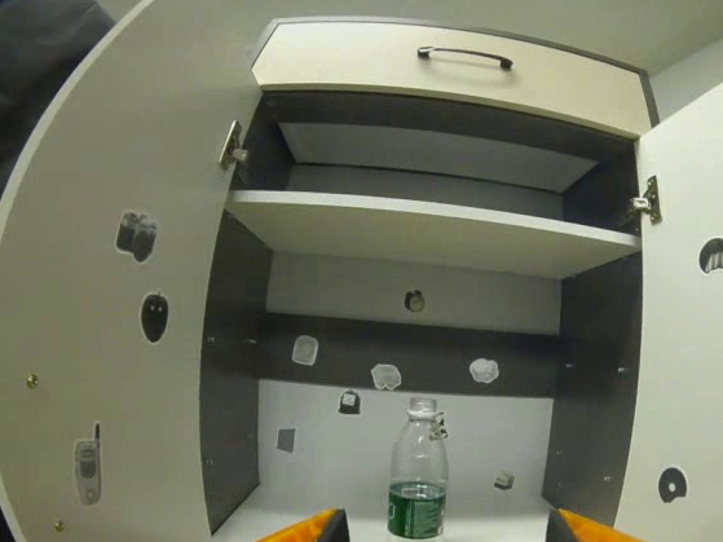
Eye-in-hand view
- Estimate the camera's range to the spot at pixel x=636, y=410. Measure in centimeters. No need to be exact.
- 32 centimeters
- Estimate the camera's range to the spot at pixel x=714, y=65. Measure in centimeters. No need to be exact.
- 112 centimeters
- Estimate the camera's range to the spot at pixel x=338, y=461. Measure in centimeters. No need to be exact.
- 59 centimeters
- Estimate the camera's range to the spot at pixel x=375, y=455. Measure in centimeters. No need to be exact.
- 58 centimeters
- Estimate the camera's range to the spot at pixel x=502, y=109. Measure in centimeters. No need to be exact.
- 43 centimeters
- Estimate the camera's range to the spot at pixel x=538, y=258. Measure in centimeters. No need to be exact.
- 52 centimeters
